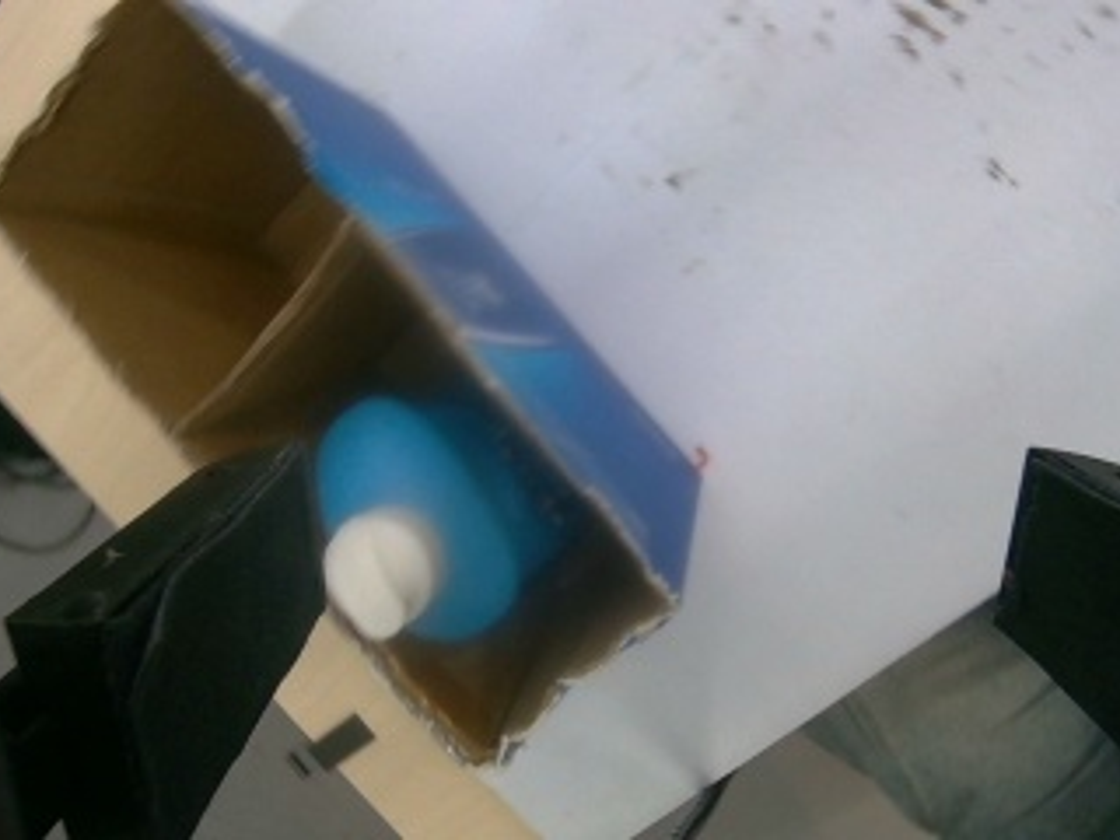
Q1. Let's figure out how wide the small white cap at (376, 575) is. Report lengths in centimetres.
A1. 3.0 cm

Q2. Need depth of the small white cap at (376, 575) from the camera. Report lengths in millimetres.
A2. 201 mm

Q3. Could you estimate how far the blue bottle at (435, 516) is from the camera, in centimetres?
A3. 22.3 cm

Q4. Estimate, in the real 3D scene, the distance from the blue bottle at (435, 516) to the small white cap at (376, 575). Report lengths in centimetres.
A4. 2.8 cm

